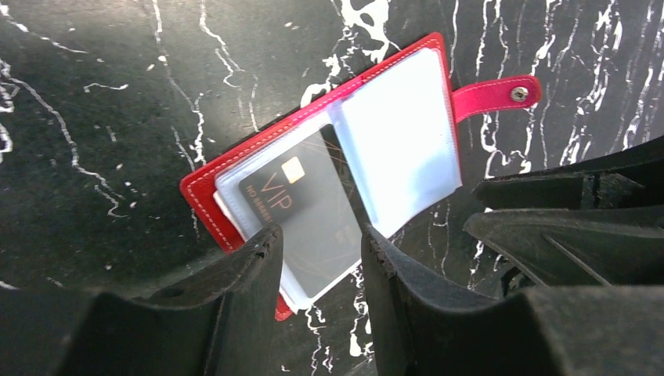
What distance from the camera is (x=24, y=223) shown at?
0.12 meters

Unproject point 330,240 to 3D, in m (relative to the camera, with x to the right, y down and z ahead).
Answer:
(0.003, 0.028, 0.190)

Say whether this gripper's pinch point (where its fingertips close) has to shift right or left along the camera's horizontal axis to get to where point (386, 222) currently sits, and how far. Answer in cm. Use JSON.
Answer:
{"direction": "right", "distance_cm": 3.9}

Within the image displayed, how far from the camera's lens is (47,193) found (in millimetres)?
122

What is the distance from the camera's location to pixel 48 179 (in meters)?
0.12

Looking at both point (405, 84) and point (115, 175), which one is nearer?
point (115, 175)

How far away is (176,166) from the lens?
142mm

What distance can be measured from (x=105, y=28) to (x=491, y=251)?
324 millimetres

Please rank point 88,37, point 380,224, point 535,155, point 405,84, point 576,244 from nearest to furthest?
point 88,37 → point 576,244 → point 405,84 → point 380,224 → point 535,155

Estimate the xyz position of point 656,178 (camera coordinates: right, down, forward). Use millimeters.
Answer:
(159, -6, 161)

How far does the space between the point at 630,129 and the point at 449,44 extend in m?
0.34

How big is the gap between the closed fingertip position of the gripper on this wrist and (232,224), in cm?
4.4

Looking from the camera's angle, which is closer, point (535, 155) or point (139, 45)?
point (139, 45)

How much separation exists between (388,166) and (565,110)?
0.21m

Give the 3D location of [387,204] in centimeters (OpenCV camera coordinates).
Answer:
(3.7, 0.8, 20.3)

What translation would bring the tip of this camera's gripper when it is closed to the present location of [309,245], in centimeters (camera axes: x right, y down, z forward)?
(-0.6, 1.2, 3.4)

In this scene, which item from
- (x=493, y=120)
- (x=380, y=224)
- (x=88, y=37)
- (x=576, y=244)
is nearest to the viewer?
(x=88, y=37)

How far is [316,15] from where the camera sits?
15.2 centimetres

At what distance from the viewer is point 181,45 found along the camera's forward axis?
0.420 ft

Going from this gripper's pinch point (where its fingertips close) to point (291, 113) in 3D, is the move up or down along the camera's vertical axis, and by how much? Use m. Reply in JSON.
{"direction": "up", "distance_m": 0.055}

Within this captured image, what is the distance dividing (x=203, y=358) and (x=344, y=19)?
0.15 metres

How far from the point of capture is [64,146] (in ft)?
0.39

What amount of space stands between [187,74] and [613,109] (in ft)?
1.37

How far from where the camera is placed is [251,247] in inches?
4.42

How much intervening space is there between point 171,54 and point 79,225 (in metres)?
0.08

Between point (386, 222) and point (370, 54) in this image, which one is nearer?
point (370, 54)

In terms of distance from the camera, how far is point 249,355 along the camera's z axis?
0.270ft
